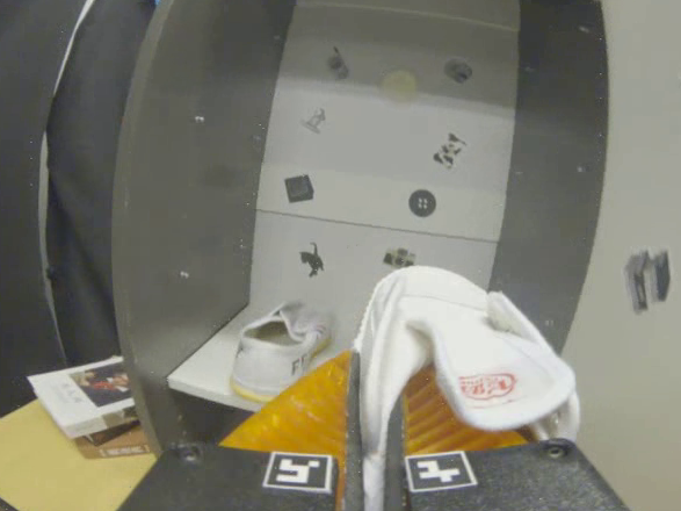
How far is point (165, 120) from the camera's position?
0.269 meters

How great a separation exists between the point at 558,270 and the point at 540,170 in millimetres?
145

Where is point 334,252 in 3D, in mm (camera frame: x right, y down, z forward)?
(-8, -4, 537)

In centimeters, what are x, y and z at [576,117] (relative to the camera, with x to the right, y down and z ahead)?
(22.3, -14.4, 28.8)

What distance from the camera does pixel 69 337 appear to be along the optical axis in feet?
2.864

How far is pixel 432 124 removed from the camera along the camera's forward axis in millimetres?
490

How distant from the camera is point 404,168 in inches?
19.89

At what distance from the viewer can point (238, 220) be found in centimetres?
47.7

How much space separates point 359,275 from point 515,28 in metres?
0.506

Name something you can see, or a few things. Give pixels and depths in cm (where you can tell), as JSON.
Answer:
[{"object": "white shoe", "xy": [464, 339]}, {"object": "booklet", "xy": [81, 395], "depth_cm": 49.5}, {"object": "orange ribbed sole", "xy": [308, 415]}, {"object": "open shoe cabinet", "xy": [193, 129], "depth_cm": 31.7}]

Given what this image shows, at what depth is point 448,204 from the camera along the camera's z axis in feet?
1.664

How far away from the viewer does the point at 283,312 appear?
15.62 inches

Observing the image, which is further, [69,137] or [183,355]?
[69,137]

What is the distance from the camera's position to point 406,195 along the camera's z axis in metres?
0.511

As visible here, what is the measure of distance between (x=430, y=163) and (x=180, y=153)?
0.334m

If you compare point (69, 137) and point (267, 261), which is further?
point (69, 137)

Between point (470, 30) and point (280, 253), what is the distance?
0.485 m

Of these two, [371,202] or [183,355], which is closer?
[183,355]
